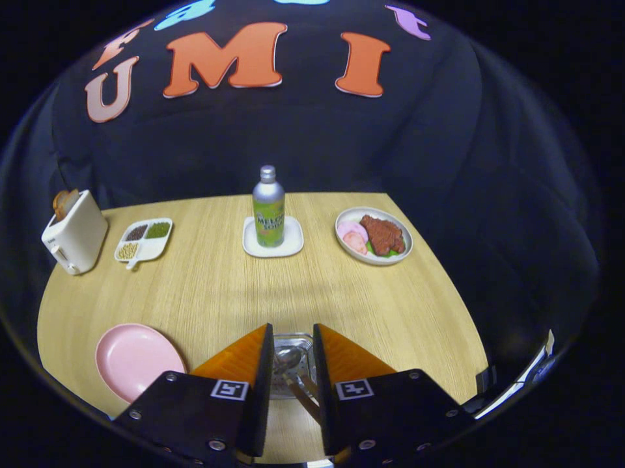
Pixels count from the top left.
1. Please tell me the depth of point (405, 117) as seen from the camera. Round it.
55 cm.
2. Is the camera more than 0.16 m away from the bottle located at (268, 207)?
Yes.
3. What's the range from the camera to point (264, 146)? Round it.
60 cm.
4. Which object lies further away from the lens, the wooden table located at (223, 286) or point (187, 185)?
Point (187, 185).
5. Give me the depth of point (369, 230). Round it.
51 cm.
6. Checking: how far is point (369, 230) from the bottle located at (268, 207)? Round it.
26 cm.
